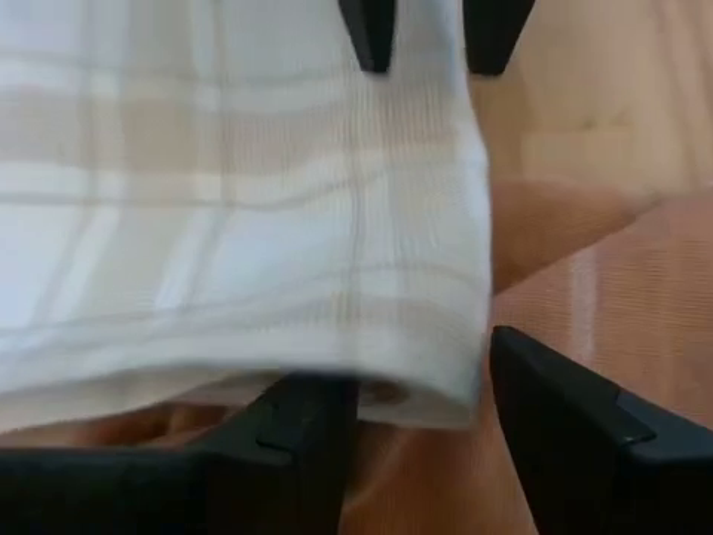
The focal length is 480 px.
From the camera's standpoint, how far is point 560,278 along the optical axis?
123 mm

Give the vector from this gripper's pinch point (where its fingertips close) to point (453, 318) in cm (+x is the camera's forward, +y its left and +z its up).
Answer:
(0.2, -0.8, 0.8)

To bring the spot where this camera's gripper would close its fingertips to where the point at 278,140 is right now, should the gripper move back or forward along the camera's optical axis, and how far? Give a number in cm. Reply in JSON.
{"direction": "forward", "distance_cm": 3.3}

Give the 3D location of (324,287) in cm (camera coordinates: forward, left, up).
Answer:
(11.6, 0.7, -0.5)

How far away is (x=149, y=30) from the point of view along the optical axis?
15.1cm

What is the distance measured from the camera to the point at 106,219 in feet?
0.44

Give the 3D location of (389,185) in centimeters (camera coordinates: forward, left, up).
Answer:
(12.8, -0.9, 2.2)

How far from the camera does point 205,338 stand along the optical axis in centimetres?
11.3

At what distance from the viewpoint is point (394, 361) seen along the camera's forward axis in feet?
0.34

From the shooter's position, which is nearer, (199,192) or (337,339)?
(337,339)

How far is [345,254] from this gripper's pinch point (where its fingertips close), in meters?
0.03

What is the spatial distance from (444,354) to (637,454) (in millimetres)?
54

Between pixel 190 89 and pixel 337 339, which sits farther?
pixel 190 89

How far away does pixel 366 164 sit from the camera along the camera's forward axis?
5.25 inches

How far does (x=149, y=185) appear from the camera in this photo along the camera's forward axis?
137 mm

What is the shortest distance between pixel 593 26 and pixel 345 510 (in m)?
0.17

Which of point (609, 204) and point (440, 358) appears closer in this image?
point (440, 358)

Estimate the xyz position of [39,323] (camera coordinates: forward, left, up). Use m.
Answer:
(0.120, 0.077, -0.014)

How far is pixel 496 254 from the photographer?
0.14 m

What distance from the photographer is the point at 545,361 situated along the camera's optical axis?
0.08m

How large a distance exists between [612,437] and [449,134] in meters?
0.10

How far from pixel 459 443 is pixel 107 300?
0.09 meters

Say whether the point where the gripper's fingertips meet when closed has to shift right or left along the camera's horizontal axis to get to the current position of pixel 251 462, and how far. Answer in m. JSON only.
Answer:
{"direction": "left", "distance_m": 0.025}

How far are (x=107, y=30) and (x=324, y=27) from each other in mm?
66
